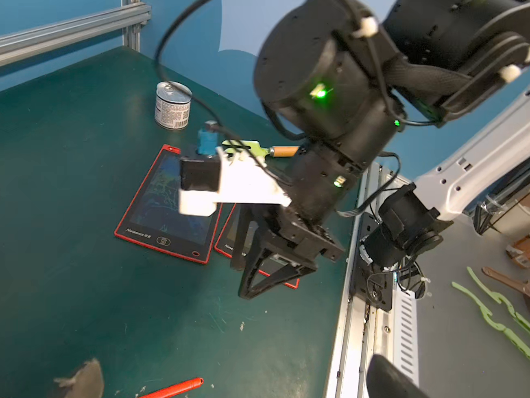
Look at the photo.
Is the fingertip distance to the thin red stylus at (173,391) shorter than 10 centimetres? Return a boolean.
false

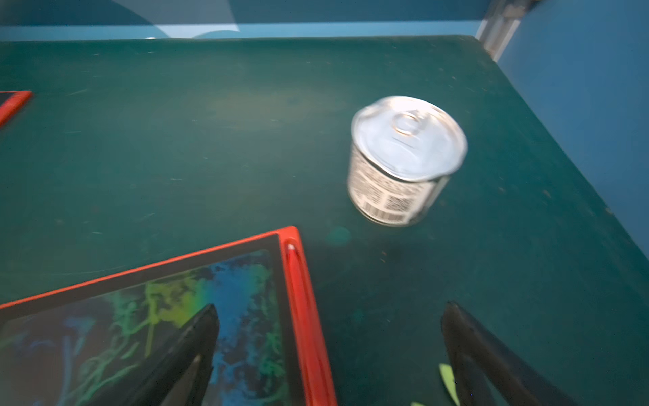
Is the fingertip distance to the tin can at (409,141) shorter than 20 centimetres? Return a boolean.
true

